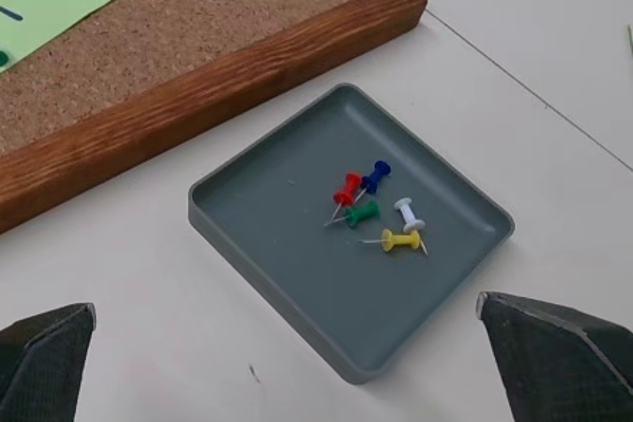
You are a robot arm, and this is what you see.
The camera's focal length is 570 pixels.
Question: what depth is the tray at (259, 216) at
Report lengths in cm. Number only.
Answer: 21.4

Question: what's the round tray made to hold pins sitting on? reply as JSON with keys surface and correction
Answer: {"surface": "white tabletop", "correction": "the tray is square, not round"}

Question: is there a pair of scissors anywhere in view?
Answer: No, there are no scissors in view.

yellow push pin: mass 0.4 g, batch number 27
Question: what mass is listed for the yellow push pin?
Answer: 0.4 g

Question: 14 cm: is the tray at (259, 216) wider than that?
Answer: no

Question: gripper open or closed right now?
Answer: The gripper is open, with its two fingers well apart.

